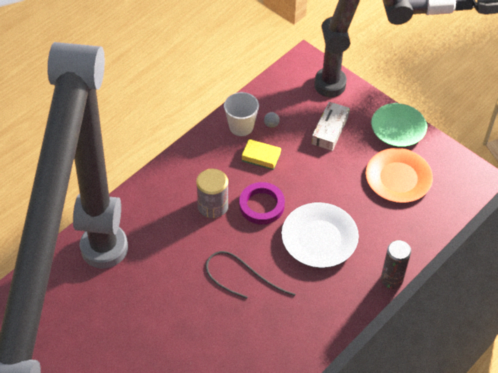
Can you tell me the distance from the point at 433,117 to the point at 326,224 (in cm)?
129.9

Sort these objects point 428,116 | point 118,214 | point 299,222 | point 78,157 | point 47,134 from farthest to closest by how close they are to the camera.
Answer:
1. point 428,116
2. point 299,222
3. point 118,214
4. point 78,157
5. point 47,134

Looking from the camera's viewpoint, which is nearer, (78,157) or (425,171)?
(78,157)

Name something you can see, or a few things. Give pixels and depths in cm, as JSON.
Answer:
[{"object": "ball", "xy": [271, 120], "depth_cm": 250.6}]

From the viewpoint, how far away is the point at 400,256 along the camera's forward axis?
2.16 m

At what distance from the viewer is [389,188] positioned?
2.42 meters

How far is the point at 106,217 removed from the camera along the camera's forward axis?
7.062 ft

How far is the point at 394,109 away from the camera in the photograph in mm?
2557

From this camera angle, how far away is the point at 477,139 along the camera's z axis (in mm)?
3461

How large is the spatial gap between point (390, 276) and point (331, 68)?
23.83 inches

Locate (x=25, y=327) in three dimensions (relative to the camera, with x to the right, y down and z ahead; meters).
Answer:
(-0.389, 0.245, 1.702)

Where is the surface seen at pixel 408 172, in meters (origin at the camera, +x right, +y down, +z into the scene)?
(0.398, -0.034, 2.451)

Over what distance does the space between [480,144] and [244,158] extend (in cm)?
129.1

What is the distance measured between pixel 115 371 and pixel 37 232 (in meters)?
0.51

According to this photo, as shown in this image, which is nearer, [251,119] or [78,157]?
[78,157]

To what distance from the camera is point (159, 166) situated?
2.46m

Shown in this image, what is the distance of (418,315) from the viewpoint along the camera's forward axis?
189.2cm

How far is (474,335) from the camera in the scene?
2609mm
